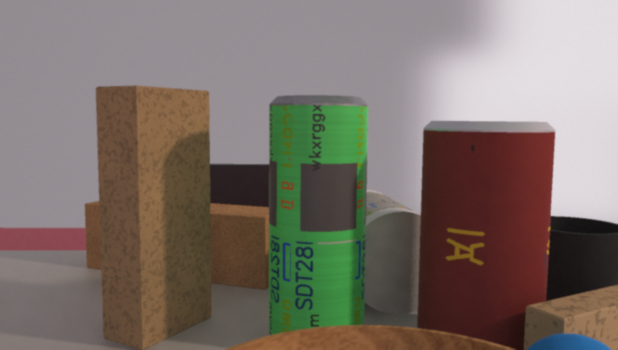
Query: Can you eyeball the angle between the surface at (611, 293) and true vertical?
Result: approximately 90°
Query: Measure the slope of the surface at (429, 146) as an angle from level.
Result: approximately 90°
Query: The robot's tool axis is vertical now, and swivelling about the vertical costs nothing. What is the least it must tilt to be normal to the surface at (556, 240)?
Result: approximately 88°
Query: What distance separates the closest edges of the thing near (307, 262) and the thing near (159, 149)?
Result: approximately 0.044 metres
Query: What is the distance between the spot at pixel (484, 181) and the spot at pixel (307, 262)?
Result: approximately 0.095 metres
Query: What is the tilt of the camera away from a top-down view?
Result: approximately 84°
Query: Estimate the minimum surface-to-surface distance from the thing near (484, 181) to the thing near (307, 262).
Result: approximately 0.030 metres
